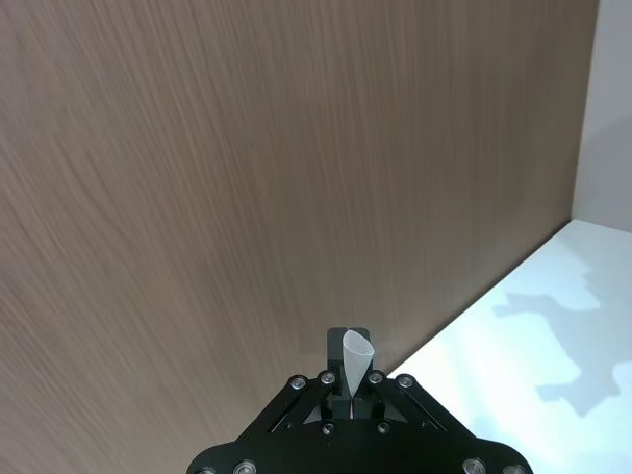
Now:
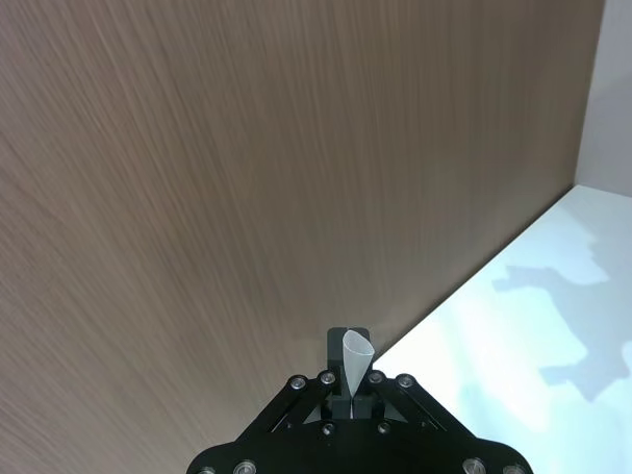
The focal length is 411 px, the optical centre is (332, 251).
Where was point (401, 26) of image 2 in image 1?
[409, 83]
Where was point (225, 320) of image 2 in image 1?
[253, 331]
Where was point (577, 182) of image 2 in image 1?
[574, 217]
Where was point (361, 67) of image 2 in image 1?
[375, 117]
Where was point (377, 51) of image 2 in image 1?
[388, 104]
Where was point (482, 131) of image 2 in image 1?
[481, 170]
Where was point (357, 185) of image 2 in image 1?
[370, 217]
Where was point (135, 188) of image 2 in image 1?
[189, 215]
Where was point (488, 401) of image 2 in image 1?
[488, 416]
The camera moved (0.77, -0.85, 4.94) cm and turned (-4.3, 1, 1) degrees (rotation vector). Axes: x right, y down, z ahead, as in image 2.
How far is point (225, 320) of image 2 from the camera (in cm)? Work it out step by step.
In image 1: (253, 331)
Lens distortion: small
With the camera's turn undone = (253, 331) rotated by (4.3, -1, -1) degrees = (248, 301)
Shift in x = 248 - 225 = 23 px
Pixels from centre = 248 - 332 = -84 px
Depth = (focal length × move right - pixels from centre × move ahead) / shift = (411 × 0.77 - (-84) × 4.94) / 23 = (316.47 - (-414.96)) / 23 = 731.43 / 23 = 31.8 cm
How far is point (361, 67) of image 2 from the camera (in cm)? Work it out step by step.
In image 1: (375, 117)
Lens distortion: small
With the camera's turn undone = (375, 117) rotated by (4.3, -1, -1) degrees = (366, 82)
Shift in y = 82 - 67 = 15 px
Pixels from centre = 82 - 251 = -169 px
Depth = (focal length × move down - pixels from centre × move ahead) / shift = (411 × (-0.85) - (-169) × 4.94) / 15 = (-349.35 - (-834.86)) / 15 = 485.51 / 15 = 32.4 cm
